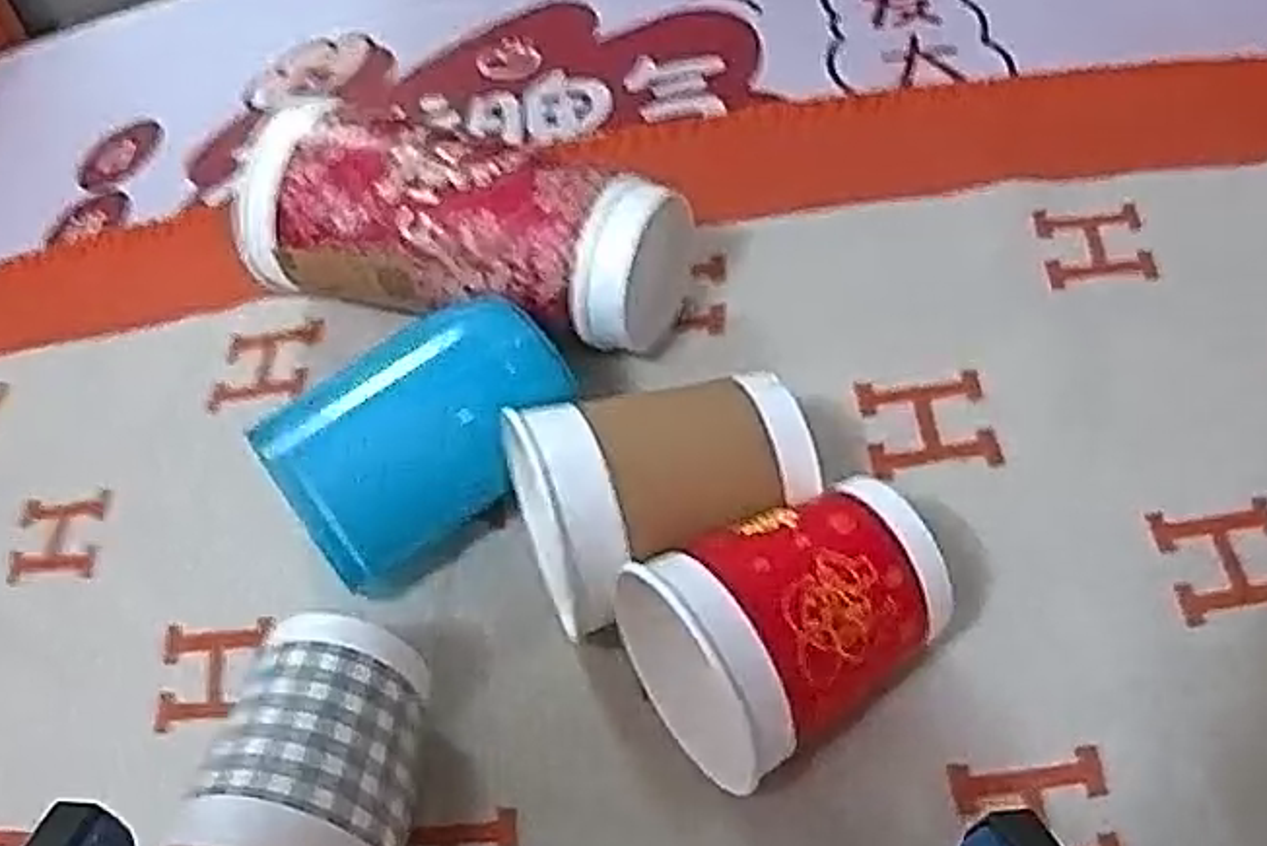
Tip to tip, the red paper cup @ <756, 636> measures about 9.7 cm.
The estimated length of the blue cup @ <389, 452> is 10.3 cm.
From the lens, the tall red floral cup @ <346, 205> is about 45.0 cm away.
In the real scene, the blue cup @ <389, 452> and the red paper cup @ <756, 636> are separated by 14.5 cm, point to point.
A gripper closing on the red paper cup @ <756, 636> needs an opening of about 6.2 cm.
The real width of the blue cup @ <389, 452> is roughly 6.7 cm.
